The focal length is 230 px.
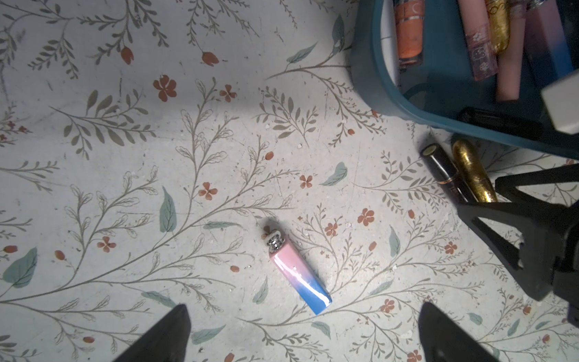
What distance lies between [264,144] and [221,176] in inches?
1.72

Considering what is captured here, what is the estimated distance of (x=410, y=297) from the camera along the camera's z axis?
0.237 metres

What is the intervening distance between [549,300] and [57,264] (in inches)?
20.17

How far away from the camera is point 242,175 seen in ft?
0.649

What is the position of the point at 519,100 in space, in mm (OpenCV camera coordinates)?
(227, -74, 216)

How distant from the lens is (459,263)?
23.9 cm

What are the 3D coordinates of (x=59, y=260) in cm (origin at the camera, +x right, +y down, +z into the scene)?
(-17.8, 5.8, 18.9)

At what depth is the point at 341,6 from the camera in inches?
7.45

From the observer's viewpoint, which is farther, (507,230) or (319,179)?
(507,230)

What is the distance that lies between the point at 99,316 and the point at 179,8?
23.7cm

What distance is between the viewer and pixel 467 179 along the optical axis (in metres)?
0.202

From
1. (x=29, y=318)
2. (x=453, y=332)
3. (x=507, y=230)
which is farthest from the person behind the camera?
(x=507, y=230)

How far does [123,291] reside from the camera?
19.9cm

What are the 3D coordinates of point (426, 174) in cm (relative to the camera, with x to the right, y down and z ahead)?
(13.5, -0.6, 21.9)

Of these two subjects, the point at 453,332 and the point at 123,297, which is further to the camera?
the point at 123,297

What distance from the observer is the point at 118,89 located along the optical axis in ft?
0.583

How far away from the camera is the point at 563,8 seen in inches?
8.15

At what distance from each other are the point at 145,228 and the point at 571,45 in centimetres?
42.0

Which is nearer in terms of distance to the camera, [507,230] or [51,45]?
[51,45]

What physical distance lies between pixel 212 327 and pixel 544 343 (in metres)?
0.405

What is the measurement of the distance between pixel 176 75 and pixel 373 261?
0.755 ft

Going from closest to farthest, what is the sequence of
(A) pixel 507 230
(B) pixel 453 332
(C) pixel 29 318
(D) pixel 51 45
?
1. (B) pixel 453 332
2. (D) pixel 51 45
3. (C) pixel 29 318
4. (A) pixel 507 230

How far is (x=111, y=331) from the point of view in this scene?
0.664 feet
